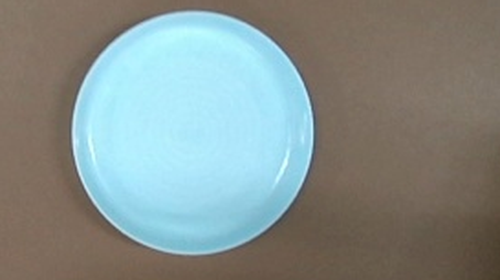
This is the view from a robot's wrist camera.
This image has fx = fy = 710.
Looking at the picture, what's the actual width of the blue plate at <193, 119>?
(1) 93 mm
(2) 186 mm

(2) 186 mm

